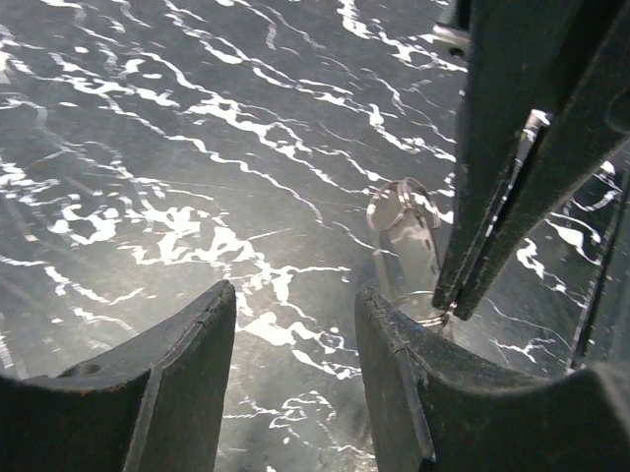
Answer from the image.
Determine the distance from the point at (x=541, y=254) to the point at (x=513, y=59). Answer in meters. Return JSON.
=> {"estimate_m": 0.260}
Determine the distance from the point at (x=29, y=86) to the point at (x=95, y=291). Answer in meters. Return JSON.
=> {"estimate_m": 0.190}
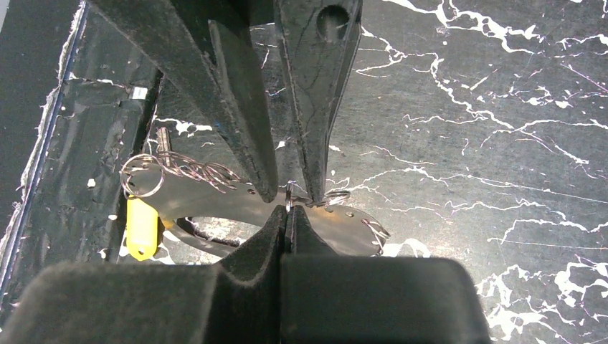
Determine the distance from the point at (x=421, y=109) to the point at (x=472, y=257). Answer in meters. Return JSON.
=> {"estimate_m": 0.114}
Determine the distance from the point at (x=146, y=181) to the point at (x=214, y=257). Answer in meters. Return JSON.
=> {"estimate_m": 0.075}
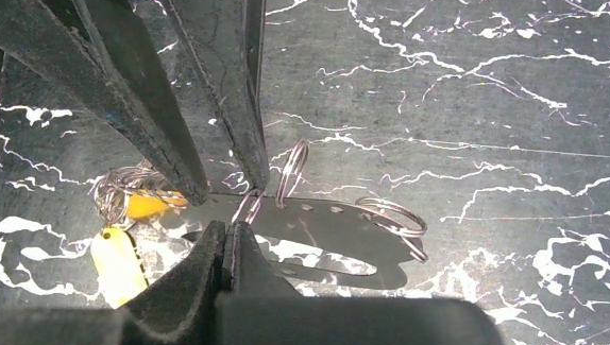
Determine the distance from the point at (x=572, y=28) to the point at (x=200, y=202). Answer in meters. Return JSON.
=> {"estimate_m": 0.254}
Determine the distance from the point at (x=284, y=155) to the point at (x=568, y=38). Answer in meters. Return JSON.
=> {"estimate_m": 0.181}
